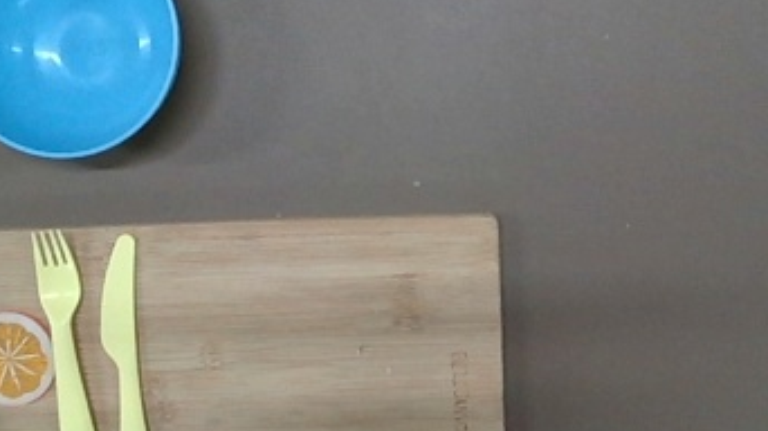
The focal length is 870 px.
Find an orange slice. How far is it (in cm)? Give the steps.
Location: (10, 349)
Edge pixels: (8, 313), (8, 402)
Size in the image = 402 - 313 = 89 px
Real size: about 5.6 cm
Distance from the camera = focal length * real size / size in the image = 870 * 5.6 / 89 = 54.7 cm
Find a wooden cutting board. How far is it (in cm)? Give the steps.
Location: (324, 353)
Edge pixels: (95, 414), (502, 402)
Size in the image = sqrt((502 - 95)^2 + (414 - 402)^2) = 407 px
Real size: about 25.1 cm
Distance from the camera = focal length * real size / size in the image = 870 * 25.1 / 407 = 53.7 cm
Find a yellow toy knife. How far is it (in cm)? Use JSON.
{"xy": [120, 288], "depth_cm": 53.1}
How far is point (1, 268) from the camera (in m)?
0.533
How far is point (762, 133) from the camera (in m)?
0.541
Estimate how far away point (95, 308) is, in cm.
53.2
